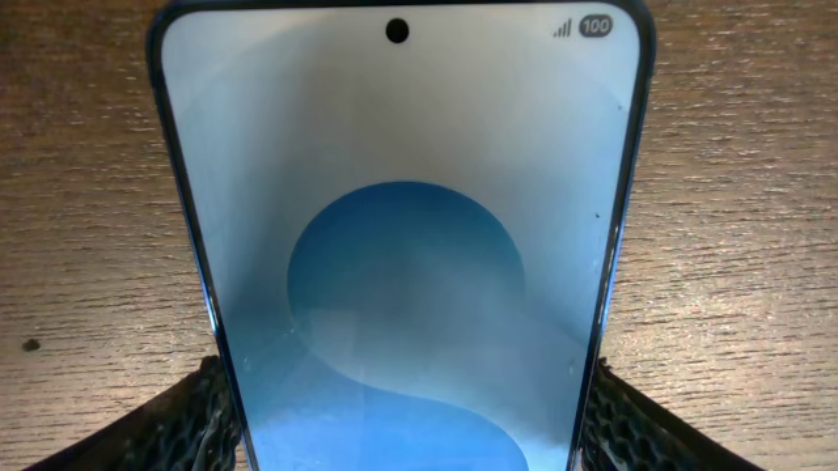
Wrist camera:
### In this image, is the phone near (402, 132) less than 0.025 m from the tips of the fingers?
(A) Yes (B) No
B

